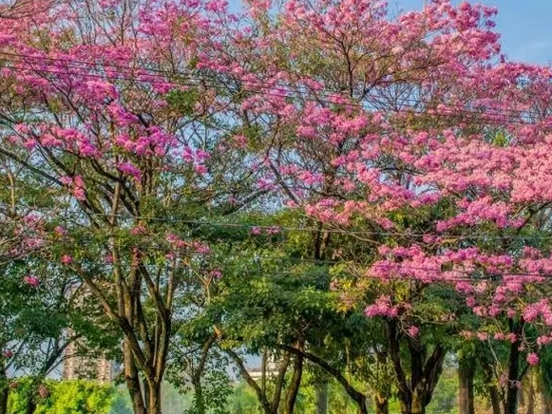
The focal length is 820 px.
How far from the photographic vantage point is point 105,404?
5193cm

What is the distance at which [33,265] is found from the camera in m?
19.0

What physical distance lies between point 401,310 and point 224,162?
5.03 metres

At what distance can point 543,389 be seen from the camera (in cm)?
3476

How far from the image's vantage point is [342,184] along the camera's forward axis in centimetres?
1760

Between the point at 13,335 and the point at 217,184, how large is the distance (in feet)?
17.9

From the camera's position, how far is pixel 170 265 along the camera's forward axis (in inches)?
666

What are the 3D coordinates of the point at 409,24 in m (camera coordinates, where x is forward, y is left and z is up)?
(17.68, -2.93, 4.00)

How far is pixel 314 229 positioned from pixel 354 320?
2.30m

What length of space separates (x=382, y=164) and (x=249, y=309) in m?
4.22

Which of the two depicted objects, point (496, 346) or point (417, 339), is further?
point (496, 346)

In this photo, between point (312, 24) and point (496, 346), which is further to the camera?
point (496, 346)

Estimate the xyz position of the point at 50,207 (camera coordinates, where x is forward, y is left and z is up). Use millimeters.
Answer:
(16761, 4470, -11)

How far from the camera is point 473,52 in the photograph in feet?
58.0

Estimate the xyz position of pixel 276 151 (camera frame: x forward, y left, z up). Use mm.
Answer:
(18241, -29, 1237)

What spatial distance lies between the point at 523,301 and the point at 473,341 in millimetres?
1895

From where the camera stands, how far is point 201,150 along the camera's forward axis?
56.9 feet

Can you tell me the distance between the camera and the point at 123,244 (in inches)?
626

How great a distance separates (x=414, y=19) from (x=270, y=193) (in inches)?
198

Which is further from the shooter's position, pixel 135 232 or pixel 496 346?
pixel 496 346

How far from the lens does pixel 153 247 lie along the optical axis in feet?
51.5
